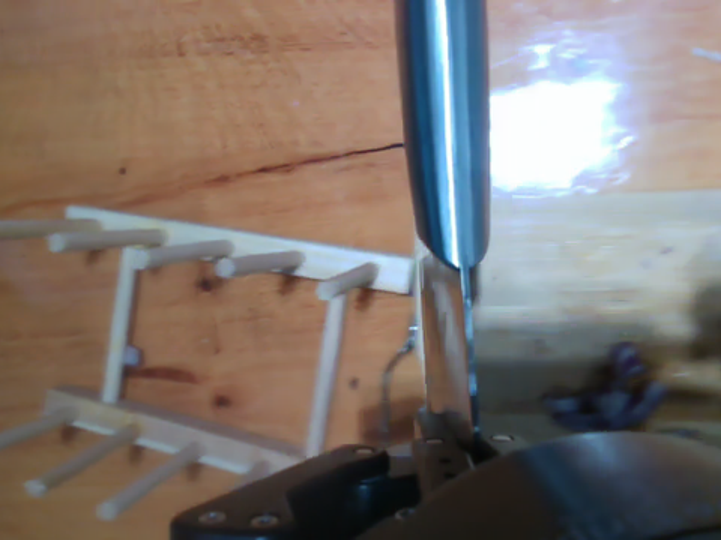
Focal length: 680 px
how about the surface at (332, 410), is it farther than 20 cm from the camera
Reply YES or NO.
YES
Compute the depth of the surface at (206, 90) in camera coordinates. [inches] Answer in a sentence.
The surface at (206, 90) lies at roughly 15.8 in from the camera.
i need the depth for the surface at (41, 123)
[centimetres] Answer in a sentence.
The camera sees the surface at (41, 123) at a depth of 42.5 cm.
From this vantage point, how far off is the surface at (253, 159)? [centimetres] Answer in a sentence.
In camera coordinates, the surface at (253, 159) has a depth of 39.7 cm.
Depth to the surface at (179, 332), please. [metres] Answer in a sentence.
Relative to the camera, the surface at (179, 332) sits at a depth of 0.414 m.
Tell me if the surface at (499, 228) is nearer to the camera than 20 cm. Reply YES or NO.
NO
